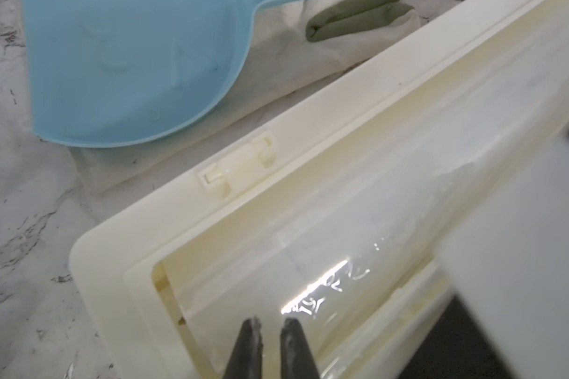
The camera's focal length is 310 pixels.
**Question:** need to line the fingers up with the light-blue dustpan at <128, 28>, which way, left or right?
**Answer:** left

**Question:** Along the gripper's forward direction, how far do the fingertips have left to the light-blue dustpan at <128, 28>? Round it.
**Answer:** around 6 in

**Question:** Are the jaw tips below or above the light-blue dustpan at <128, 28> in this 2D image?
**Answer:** below

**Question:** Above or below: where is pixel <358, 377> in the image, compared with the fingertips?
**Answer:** below

